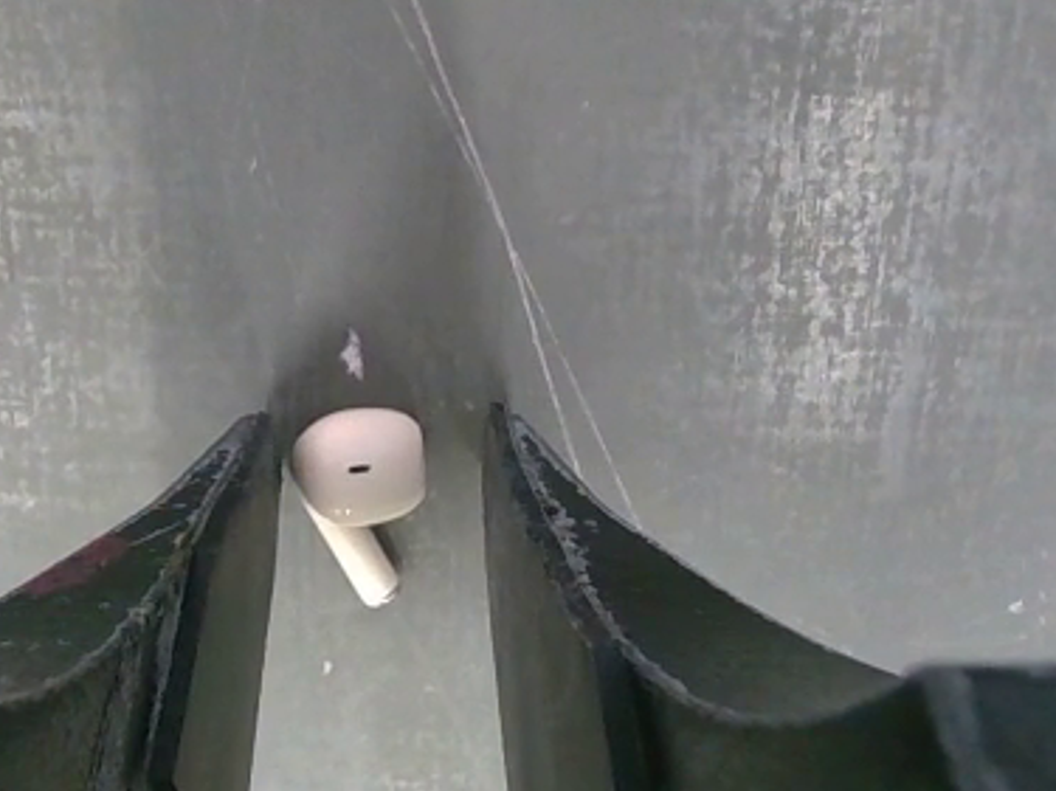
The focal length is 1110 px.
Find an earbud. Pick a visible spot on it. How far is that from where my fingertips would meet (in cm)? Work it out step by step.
Where the fingertips would meet: at (380, 437), depth ≈ 14.9 cm
Earbud: at (361, 460), depth ≈ 14.2 cm
Ahead = object depth - fingertip depth = 14.2 - 14.9 = -0.7 cm
Right of the fingertips ≈ -0.2 cm
Down from the fingertips ≈ 0.2 cm
Distance = √(ahead² + right² + down²) = √((-0.7)² + (-0.2)² + 0.2²) = 0.8 cm
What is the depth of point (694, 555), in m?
0.157
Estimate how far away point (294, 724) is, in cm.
17.1
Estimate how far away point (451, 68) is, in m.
0.134
